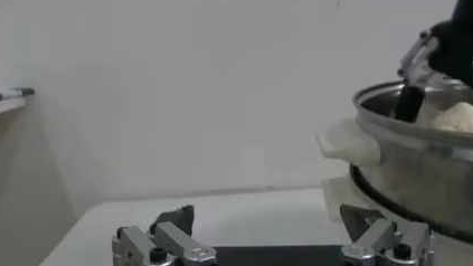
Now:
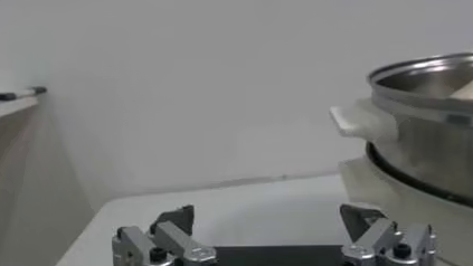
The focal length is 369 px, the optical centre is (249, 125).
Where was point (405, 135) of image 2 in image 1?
[387, 160]
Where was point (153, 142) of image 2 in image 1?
[141, 148]
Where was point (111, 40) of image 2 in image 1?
[102, 44]
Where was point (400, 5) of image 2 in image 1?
[391, 22]
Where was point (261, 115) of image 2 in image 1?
[249, 125]
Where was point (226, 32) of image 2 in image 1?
[218, 42]
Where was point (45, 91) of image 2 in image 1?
[32, 92]
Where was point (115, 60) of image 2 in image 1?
[106, 65]
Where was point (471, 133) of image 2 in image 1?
[451, 163]
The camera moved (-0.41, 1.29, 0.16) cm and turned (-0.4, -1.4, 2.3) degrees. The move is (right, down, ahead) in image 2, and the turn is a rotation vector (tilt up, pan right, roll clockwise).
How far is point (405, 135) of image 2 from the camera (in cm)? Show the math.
Same point in image 1: (387, 160)
Lens distortion: small
With the camera's turn undone = (387, 160) rotated by (0.4, 1.4, -2.3) degrees = (399, 152)
Parallax in y = 152 - 135 = 17 px
Pixels from centre = 152 - 125 = 27 px
Depth = (focal length * move down - pixels from centre * move ahead) / parallax = (369 * 1.29 - 27 * 0.16) / 17 = (476.01 - 4.32) / 17 = 471.69 / 17 = 27.7 cm
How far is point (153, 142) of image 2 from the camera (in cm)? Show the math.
Same point in image 1: (141, 148)
Lens distortion: small
With the camera's turn undone = (141, 148) rotated by (0.4, 1.4, -2.3) degrees = (152, 149)
Parallax in y = 149 - 142 = 7 px, too small to triangulate
Depth by eye ~ 67.9 cm
